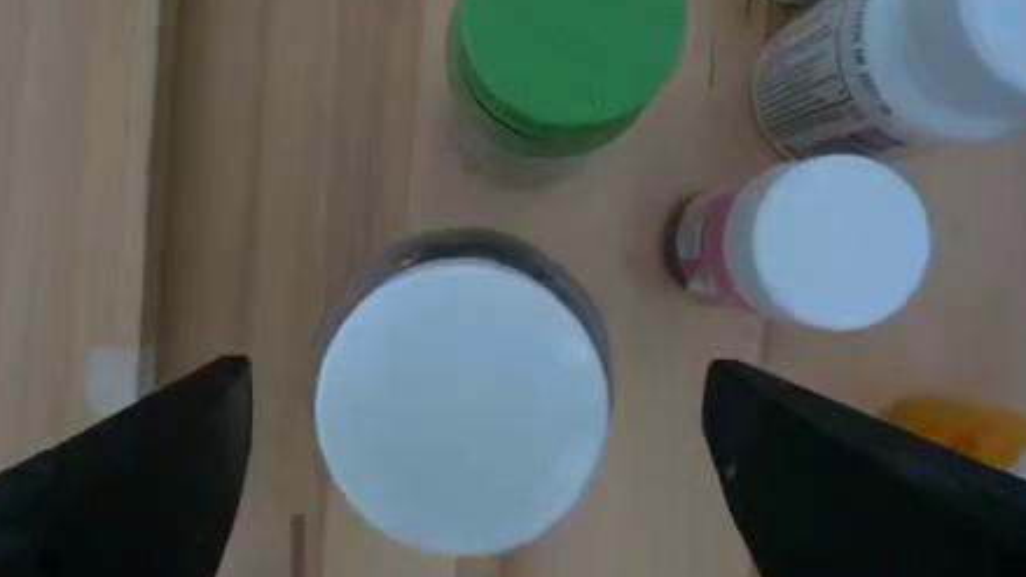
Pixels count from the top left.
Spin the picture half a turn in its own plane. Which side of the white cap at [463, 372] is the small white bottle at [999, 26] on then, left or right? left
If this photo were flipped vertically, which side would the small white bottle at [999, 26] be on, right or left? right
